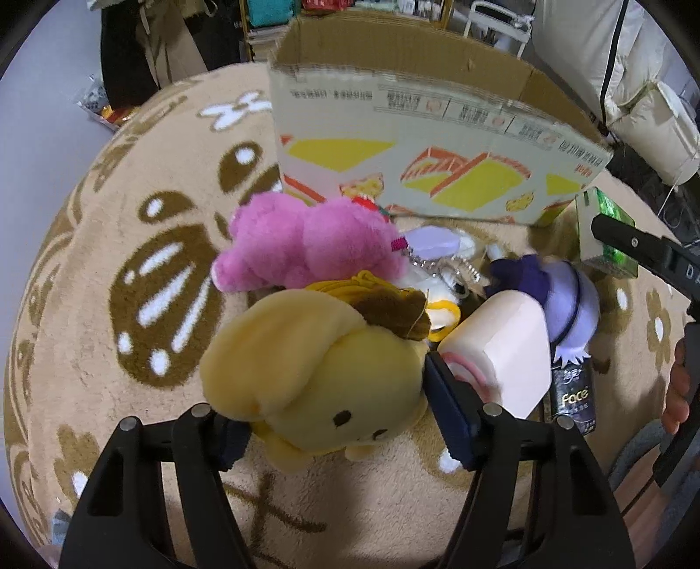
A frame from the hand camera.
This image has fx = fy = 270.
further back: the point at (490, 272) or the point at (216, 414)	The point at (490, 272)
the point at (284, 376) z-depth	6.8 cm
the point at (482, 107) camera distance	10.0 cm
